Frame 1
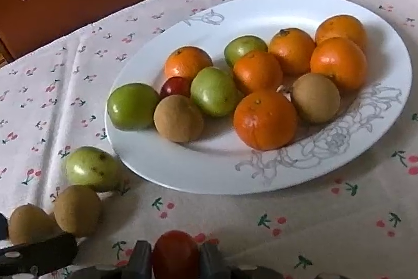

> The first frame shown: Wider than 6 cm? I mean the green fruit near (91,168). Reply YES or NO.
NO.
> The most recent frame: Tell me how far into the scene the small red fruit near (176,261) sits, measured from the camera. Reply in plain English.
I'd say 13 cm.
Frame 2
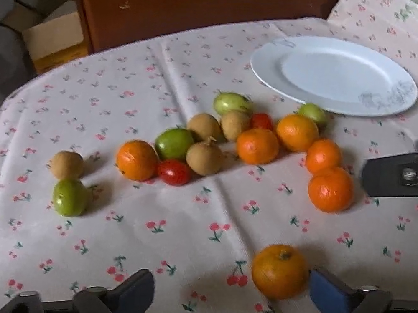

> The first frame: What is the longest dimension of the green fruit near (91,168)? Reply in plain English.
Somewhere around 3 cm.
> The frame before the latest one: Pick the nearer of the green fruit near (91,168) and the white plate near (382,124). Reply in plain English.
The closer one is the white plate.
